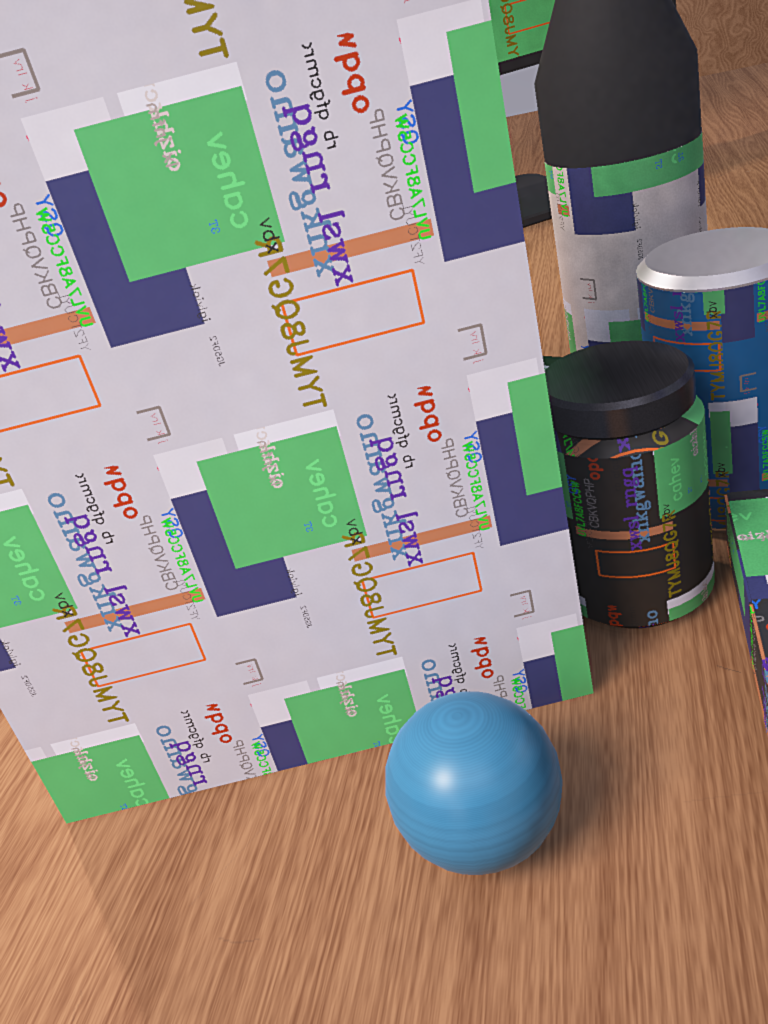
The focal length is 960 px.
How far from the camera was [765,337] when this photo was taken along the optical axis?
1.255 ft

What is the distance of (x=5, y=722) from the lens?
0.44 m

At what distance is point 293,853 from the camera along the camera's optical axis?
334 mm

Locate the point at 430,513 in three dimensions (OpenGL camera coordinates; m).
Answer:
(0.016, -0.001, -0.320)

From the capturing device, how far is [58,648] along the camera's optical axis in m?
0.33

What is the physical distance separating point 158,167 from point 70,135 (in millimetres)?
23

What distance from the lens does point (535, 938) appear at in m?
0.29

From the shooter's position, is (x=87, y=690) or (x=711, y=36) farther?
(x=711, y=36)

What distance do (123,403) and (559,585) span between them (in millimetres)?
161

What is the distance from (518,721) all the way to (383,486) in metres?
0.09

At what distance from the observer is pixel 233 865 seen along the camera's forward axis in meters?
0.34

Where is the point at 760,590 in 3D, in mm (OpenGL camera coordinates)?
(138, -29, -352)

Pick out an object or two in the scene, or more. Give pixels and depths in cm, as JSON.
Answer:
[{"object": "ball", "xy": [473, 783], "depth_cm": 27.9}]

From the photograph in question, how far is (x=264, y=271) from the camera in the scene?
0.901ft

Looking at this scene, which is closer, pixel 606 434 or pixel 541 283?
pixel 606 434

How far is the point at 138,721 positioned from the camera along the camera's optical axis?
350mm

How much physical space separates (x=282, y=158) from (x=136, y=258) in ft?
0.16

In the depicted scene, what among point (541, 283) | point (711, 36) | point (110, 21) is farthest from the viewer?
point (711, 36)
